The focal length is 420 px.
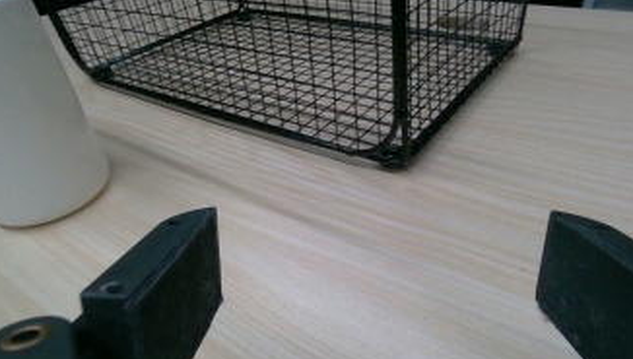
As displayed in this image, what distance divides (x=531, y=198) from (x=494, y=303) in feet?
0.227

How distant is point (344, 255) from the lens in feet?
0.603

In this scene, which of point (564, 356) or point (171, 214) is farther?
point (171, 214)

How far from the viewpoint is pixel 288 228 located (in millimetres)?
202

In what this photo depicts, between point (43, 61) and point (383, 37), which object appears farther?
point (383, 37)

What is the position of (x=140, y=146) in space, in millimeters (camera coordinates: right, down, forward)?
(-115, -21, 285)

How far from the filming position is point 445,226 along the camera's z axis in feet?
0.628

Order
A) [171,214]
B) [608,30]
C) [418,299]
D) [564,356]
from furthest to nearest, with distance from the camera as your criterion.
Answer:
[608,30]
[171,214]
[418,299]
[564,356]

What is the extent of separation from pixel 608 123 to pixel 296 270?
20.9 centimetres

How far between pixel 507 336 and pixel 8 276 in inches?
8.52

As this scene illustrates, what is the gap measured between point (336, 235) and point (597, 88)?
21.9 centimetres

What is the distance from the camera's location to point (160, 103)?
0.331 m

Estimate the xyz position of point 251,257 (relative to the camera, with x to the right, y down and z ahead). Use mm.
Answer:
(-29, 35, 190)

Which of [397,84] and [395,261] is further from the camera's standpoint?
[397,84]

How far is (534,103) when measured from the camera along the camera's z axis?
273 mm

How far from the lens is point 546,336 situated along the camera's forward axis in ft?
0.462

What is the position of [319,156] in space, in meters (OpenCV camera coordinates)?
(0.002, -0.014, 0.251)

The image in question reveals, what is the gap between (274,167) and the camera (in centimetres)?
24.6

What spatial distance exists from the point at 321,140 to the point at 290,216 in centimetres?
5.6

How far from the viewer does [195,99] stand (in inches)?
12.93

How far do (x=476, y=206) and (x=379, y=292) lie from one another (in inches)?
2.75

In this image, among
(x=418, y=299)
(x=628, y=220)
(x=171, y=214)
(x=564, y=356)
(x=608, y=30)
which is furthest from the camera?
(x=608, y=30)

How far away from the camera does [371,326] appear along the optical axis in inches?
6.02
